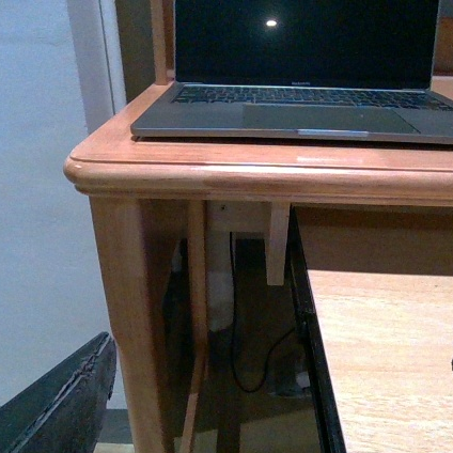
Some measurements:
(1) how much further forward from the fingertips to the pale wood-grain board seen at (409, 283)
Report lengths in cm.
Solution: 18.9 centimeters.
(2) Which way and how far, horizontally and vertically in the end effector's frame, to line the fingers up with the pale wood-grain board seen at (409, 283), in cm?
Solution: 11.3 centimeters right and 10.3 centimeters down.
